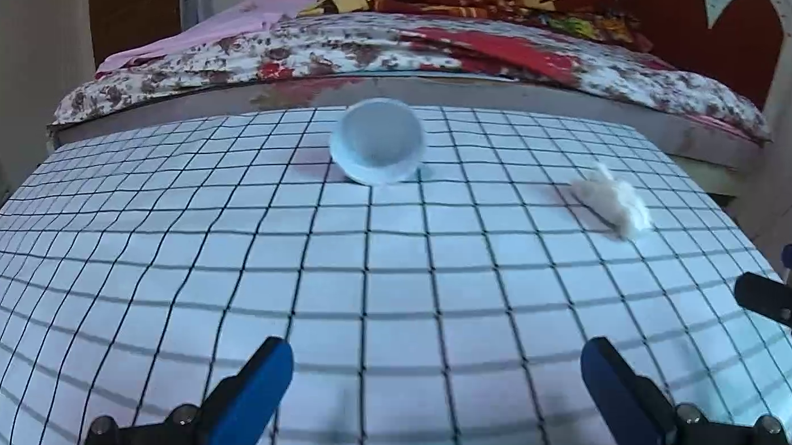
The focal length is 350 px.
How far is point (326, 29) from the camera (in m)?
0.47
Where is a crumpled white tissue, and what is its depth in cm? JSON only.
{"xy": [613, 200], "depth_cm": 27.4}
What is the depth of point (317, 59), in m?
0.47
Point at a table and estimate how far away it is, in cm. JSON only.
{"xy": [388, 308], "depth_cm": 20.8}
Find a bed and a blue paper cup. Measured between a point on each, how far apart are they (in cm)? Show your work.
Bed: at (417, 53), depth ≈ 49.8 cm
Blue paper cup: at (378, 149), depth ≈ 31.1 cm
Offset across the image ≈ 21.7 cm
Depth offset = 49.8 - 31.1 = 18.7 cm
Straight-line distance = √(offset across the image² + depth offset²) = √(21.7² + 18.7²) = 28.6 cm
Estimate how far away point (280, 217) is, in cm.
26.6
